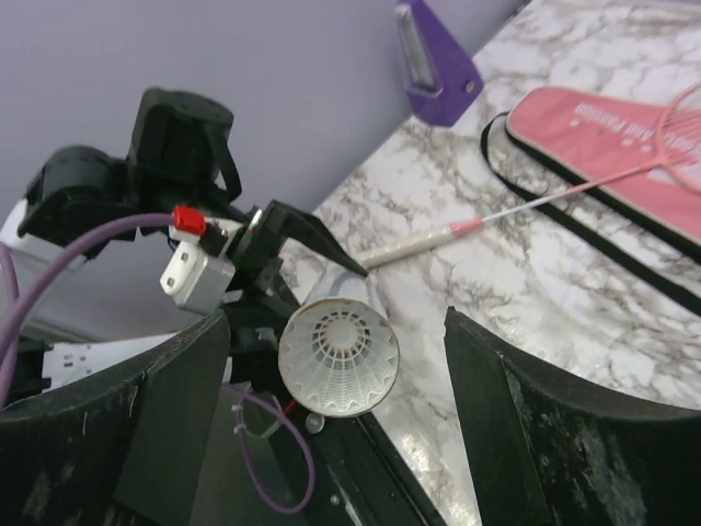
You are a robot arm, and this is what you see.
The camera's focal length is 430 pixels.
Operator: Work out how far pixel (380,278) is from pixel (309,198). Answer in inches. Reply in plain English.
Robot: The actual distance between pixel (380,278) and pixel (309,198) is close to 10.4 in.
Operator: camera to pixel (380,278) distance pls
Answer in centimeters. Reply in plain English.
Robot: The z-distance from the camera to pixel (380,278) is 65.7 cm.
